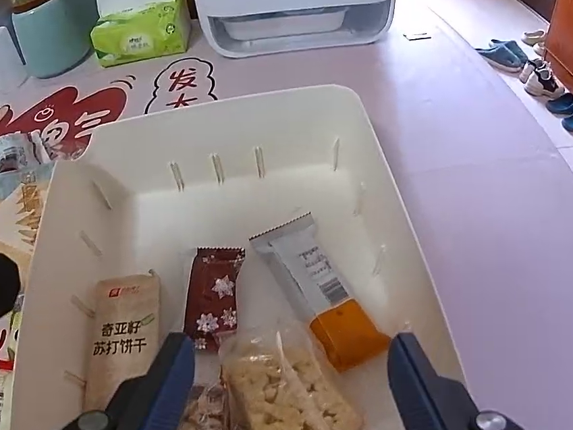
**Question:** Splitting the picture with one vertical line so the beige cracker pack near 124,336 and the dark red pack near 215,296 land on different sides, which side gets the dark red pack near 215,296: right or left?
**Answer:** right

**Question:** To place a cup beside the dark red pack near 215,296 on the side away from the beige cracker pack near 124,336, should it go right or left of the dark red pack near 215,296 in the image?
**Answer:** right

